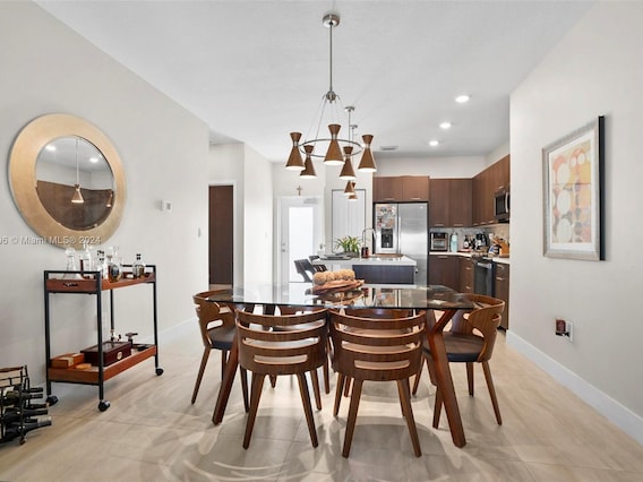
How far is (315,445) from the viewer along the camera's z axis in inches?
83.3

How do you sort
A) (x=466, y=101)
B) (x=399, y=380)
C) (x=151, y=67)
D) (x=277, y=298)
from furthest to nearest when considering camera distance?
(x=466, y=101) > (x=151, y=67) > (x=277, y=298) > (x=399, y=380)

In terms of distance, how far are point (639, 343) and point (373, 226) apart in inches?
208

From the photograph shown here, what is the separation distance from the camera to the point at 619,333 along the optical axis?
2.41m

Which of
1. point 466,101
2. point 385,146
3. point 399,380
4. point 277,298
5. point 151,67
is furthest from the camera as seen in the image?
point 385,146

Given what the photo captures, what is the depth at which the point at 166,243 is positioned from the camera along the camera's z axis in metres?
4.29

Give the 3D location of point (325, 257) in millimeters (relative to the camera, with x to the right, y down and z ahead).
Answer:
(51, 210, 5083)

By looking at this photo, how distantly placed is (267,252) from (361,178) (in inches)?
90.4

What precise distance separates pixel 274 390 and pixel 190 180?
2874mm

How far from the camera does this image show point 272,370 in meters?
2.10

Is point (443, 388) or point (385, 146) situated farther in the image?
point (385, 146)

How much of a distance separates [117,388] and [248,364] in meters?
1.47

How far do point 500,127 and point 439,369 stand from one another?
14.3ft

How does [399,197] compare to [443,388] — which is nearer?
[443,388]

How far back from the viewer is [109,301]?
11.2 ft

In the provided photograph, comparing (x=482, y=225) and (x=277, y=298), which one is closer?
(x=277, y=298)

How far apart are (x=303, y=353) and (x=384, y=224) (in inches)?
211

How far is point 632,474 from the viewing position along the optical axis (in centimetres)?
190

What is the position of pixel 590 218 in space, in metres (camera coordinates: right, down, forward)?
(1.82, -0.15, 2.71)

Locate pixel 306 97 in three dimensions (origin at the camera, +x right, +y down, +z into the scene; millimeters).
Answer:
(-166, -1551, 4299)

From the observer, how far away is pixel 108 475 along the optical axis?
1.88 metres

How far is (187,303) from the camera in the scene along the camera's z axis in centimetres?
474

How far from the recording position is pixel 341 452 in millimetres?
2075
